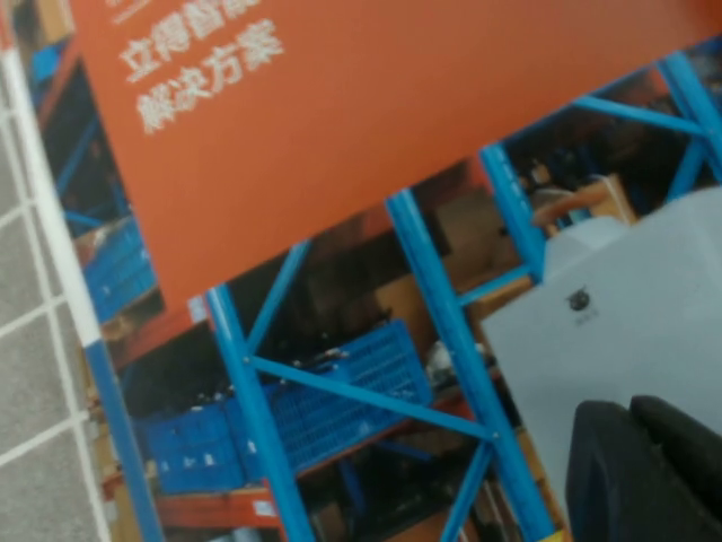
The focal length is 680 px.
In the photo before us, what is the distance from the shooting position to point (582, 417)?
4.22 inches

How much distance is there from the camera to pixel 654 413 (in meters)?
0.104

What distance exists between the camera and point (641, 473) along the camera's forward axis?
0.086 meters

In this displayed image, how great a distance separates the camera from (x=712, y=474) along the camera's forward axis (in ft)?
0.282

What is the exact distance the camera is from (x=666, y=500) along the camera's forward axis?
7.9 cm

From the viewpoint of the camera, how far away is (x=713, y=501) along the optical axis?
8.4cm
